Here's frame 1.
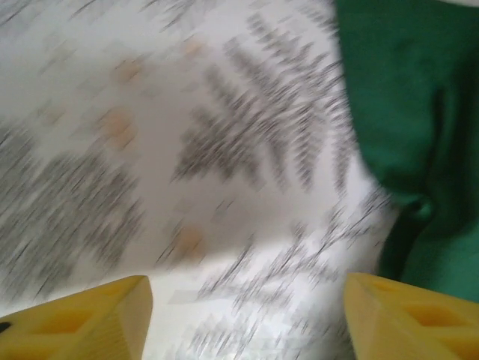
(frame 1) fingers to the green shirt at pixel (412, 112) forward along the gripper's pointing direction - 89mm
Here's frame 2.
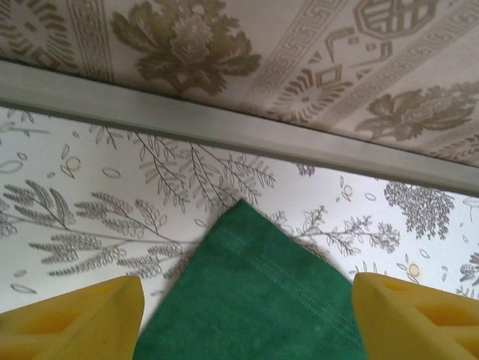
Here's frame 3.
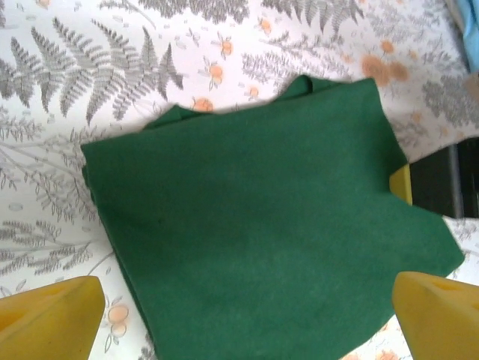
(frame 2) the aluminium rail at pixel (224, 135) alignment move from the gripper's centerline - left: 12mm, up: 20mm
